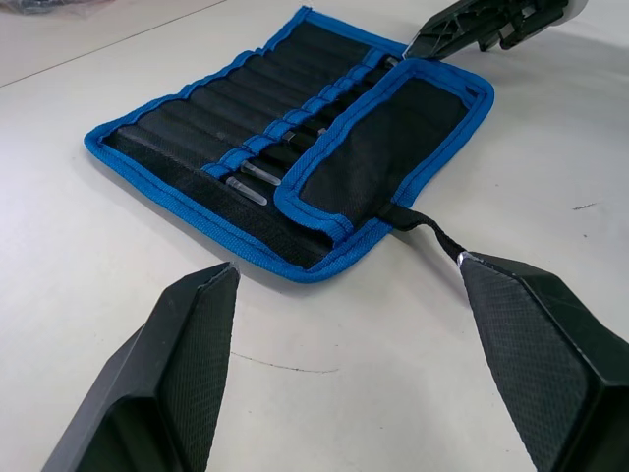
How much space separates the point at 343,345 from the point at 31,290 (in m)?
0.124

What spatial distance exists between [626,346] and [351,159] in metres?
0.161

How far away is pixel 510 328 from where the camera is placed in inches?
3.10

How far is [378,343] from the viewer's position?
151mm

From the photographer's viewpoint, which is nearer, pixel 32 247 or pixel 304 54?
pixel 32 247

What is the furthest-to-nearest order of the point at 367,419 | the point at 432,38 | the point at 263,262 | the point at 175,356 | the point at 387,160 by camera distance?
1. the point at 432,38
2. the point at 387,160
3. the point at 263,262
4. the point at 367,419
5. the point at 175,356

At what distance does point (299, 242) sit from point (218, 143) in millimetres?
85

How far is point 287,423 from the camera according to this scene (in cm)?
12.9

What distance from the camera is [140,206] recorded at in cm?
18.5

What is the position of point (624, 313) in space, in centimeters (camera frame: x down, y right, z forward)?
(3.5, 13.9, 16.9)

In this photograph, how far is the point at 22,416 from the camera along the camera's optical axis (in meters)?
0.121

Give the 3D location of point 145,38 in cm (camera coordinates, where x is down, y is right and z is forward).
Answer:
(-15.3, -13.1, 29.8)

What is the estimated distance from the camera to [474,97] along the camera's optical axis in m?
0.252

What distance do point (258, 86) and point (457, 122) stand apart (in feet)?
0.429

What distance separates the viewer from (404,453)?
126mm

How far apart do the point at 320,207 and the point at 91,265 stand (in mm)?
102

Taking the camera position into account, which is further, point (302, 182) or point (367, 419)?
point (302, 182)

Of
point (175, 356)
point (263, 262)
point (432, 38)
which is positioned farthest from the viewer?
point (432, 38)

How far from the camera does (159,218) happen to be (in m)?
0.182

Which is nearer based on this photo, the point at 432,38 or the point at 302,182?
the point at 302,182

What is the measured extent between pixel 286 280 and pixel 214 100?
139 mm

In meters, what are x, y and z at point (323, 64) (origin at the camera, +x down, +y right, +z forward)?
(-0.123, 0.007, 0.278)

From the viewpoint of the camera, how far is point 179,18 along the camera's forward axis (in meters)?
0.328
